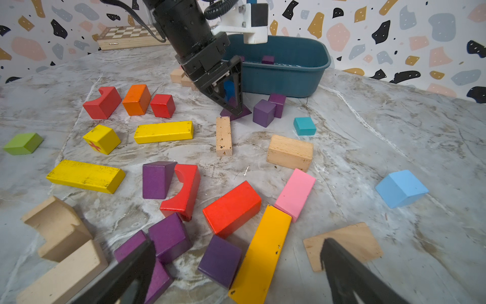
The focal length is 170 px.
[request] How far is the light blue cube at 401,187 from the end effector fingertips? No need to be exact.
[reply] Roughly 210 mm
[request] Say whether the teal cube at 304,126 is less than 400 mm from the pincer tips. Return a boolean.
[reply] True
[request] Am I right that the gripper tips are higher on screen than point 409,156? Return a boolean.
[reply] False
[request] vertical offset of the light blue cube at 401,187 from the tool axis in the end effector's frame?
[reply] Down 34 mm
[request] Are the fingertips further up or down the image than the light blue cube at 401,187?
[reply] Down
